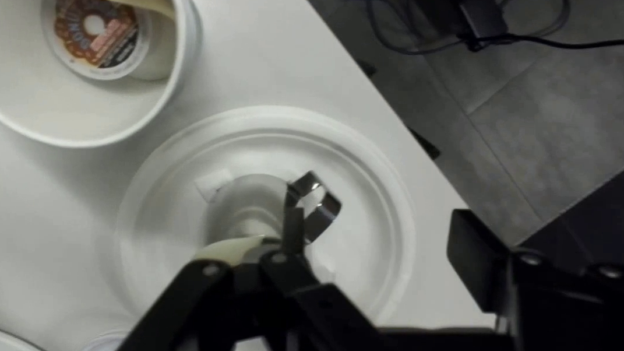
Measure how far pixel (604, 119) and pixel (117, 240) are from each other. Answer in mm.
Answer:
1320
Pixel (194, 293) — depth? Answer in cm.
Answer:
10.4
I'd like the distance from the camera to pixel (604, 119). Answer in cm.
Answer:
120.7
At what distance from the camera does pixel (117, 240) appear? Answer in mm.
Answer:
307
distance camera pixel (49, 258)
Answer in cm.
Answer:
32.0
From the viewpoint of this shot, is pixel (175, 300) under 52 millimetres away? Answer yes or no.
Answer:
No
